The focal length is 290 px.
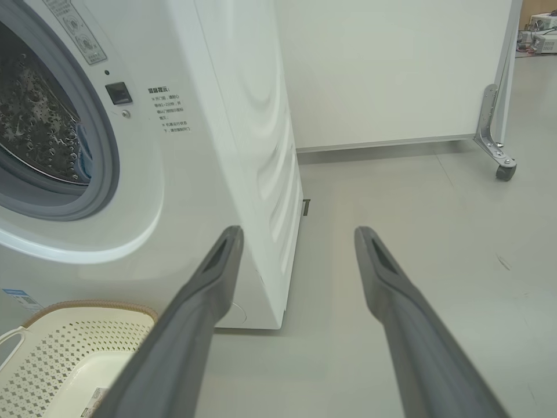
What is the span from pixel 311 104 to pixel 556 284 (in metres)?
0.78

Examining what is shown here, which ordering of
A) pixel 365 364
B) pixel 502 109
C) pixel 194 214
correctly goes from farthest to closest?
pixel 502 109
pixel 365 364
pixel 194 214

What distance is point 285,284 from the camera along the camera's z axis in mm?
585

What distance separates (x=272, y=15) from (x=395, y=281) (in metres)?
0.66

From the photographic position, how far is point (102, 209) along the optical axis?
42.3 centimetres

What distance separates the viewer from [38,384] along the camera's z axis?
0.49 m

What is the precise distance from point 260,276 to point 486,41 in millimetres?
857

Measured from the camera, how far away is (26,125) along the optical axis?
620mm

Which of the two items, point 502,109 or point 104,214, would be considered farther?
point 502,109

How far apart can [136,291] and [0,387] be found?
0.26m

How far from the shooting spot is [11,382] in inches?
17.74

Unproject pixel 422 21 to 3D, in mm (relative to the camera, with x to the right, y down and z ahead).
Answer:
(373, -489, 753)

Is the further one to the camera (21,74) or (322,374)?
(21,74)

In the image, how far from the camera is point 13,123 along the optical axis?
0.60 m

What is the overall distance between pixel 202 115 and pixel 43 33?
170 millimetres

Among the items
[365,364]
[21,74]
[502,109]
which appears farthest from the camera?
[502,109]

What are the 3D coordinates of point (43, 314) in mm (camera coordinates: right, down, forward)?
(-426, 191, 505)

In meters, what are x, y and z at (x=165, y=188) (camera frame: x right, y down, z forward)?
(-0.138, -0.025, 0.355)

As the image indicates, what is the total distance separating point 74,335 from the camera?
1.780 feet

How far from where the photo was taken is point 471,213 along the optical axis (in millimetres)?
735

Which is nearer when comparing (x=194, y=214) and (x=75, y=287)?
(x=194, y=214)

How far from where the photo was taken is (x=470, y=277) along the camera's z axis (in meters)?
0.58

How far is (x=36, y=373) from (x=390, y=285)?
0.68 meters
